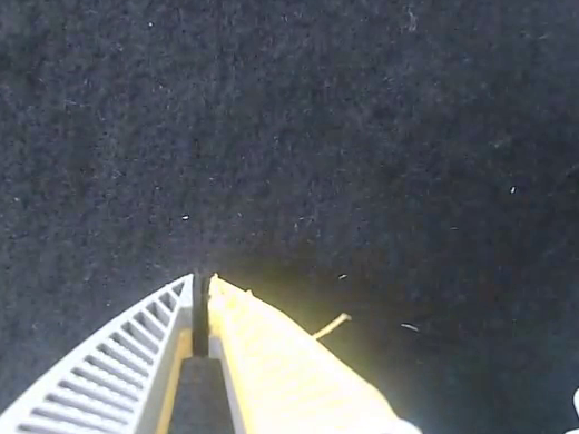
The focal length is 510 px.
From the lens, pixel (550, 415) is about 0.133 meters away.
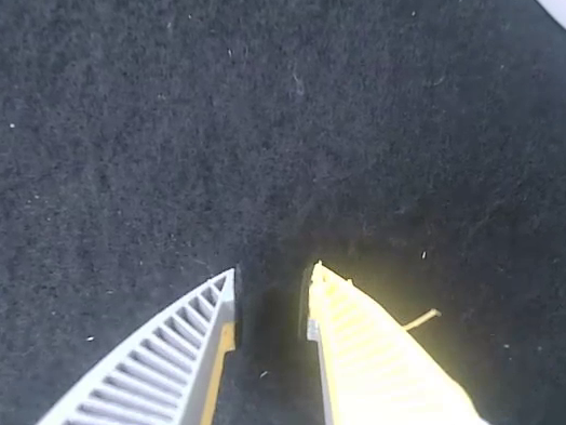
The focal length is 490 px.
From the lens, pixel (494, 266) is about 0.128 meters away.
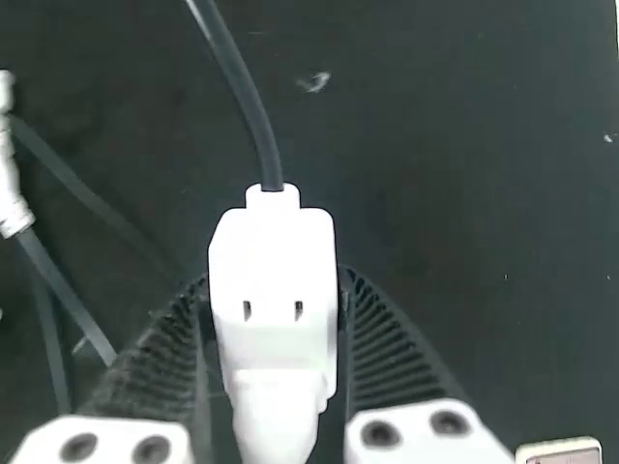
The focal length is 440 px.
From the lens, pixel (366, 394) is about 0.086 meters away.
